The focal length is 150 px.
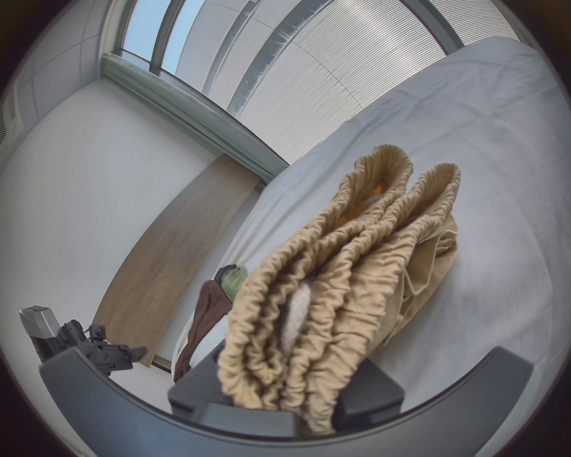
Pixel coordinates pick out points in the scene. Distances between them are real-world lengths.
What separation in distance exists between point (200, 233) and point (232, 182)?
46.7 cm

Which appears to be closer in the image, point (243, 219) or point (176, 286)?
point (176, 286)

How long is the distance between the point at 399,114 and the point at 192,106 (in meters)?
1.274

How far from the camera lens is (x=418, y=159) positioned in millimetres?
181

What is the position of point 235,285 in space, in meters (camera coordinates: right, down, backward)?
(-0.130, 0.149, -0.383)

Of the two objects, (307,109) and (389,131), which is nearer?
(389,131)

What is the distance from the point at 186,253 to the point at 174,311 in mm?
334

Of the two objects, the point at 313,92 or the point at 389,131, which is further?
the point at 313,92

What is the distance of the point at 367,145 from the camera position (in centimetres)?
34.2

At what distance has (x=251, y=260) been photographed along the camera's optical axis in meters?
0.496

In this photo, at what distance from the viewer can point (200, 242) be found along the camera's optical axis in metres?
0.864

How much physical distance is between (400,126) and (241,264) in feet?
2.043

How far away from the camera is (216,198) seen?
101.3cm

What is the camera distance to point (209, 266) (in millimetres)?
862

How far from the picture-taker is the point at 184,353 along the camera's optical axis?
0.338 meters

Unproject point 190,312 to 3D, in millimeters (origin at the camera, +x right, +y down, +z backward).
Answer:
(-525, 467, -710)

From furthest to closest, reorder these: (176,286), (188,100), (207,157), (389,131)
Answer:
(207,157)
(188,100)
(176,286)
(389,131)

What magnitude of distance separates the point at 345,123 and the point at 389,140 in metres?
0.526

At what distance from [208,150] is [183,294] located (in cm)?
113.4

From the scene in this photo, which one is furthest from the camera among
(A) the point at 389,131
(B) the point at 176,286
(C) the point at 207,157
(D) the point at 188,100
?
(C) the point at 207,157

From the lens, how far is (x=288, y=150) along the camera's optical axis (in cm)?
109.7

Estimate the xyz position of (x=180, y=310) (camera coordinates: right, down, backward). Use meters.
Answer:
(-0.572, 0.448, -0.686)

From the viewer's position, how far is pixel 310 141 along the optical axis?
980mm
